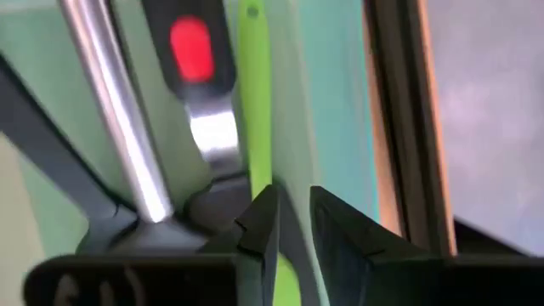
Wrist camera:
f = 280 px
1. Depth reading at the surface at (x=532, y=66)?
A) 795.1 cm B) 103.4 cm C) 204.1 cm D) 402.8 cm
B
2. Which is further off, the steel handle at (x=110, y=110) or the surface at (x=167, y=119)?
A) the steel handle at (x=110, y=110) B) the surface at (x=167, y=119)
B
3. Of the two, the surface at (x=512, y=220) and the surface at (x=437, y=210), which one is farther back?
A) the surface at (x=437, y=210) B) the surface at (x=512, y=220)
B
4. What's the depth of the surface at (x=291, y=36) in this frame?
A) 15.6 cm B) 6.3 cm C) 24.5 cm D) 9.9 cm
A
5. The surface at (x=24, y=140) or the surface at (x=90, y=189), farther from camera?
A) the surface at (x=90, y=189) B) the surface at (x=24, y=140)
A
